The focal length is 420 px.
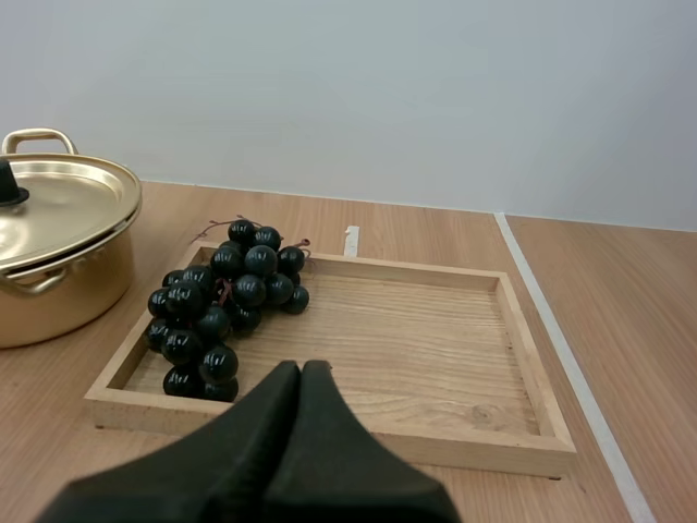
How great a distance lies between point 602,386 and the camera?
0.286 metres

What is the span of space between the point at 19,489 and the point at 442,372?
0.237 meters

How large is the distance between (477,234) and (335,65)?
0.722 feet

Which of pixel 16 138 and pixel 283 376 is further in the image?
pixel 16 138

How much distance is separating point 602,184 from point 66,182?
0.511 meters

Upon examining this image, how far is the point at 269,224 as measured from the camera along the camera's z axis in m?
0.429

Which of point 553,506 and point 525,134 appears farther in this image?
point 525,134

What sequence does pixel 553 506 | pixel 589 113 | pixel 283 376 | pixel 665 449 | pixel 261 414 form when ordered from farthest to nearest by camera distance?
pixel 589 113
pixel 665 449
pixel 553 506
pixel 283 376
pixel 261 414

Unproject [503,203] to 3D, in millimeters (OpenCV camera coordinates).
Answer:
(172, -71, 476)

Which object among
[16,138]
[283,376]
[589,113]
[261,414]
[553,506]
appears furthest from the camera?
[589,113]

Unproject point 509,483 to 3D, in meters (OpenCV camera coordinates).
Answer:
(0.085, 0.118, 0.226)

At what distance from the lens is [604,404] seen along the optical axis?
27.3 cm

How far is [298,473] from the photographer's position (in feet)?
0.186

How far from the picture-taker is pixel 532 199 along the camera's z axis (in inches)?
18.56

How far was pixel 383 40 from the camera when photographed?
0.390 meters

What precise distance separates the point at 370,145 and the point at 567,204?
0.232m

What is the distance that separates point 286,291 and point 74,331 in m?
0.153

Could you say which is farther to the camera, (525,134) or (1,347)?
(525,134)

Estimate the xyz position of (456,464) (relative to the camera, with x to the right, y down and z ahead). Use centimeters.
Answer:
(5.8, 10.9, 22.9)

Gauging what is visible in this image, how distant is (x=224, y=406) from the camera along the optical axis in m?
0.225

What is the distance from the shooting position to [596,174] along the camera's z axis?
451mm

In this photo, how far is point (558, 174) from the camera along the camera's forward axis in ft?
1.487

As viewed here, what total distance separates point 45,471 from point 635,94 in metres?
0.543
